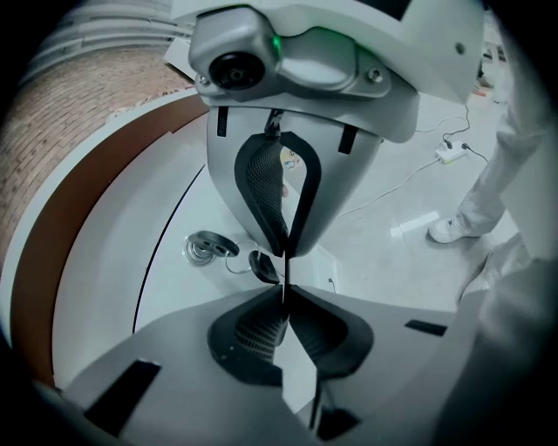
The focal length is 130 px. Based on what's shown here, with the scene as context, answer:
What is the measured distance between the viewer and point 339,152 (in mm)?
77

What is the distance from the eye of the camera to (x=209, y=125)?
8.4cm

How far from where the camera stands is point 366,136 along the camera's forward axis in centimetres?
6.6

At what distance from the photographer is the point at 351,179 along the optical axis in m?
0.085

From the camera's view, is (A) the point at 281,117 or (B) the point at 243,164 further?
(B) the point at 243,164

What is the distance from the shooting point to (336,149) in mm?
76

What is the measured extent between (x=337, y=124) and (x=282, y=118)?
0.117 ft

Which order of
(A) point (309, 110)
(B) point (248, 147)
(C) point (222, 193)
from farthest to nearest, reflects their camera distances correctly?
(C) point (222, 193), (B) point (248, 147), (A) point (309, 110)

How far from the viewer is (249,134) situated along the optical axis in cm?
8.3

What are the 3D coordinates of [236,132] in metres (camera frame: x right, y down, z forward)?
(-0.033, -0.067, 0.084)

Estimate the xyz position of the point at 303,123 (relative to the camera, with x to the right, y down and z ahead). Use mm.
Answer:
(15, -63, 71)

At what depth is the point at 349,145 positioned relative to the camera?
0.238ft

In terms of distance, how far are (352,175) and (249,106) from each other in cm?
8.5

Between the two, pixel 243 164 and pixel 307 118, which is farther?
pixel 243 164

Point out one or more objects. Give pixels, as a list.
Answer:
- key ring (228,264)

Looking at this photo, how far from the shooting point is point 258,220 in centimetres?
12.0

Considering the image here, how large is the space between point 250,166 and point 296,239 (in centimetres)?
7.6

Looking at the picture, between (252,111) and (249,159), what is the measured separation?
36 mm
